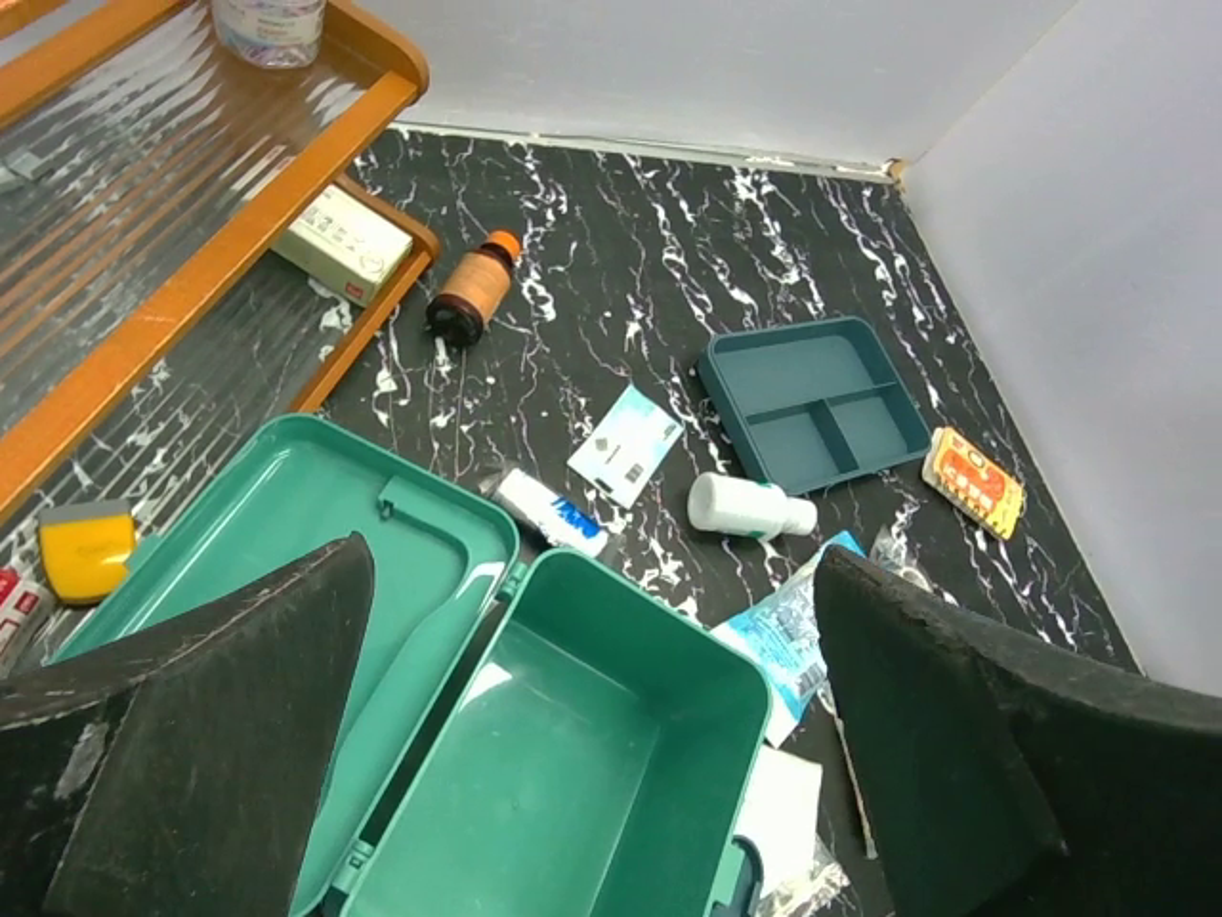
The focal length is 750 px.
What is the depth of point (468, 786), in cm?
44.7
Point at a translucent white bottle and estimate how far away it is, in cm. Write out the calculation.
Position in the image: (270, 33)
Edges: (218, 34), (321, 34)
Apparent span = 321 - 218 = 103 px
True span ≈ 5.4 cm
Distance from the camera = focal length × true span / apparent span = 750 × 5.4 / 103 = 39.3 cm
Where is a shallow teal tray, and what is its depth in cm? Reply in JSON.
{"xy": [579, 784], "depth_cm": 47.4}
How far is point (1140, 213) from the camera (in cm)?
74.8
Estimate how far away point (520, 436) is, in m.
0.568
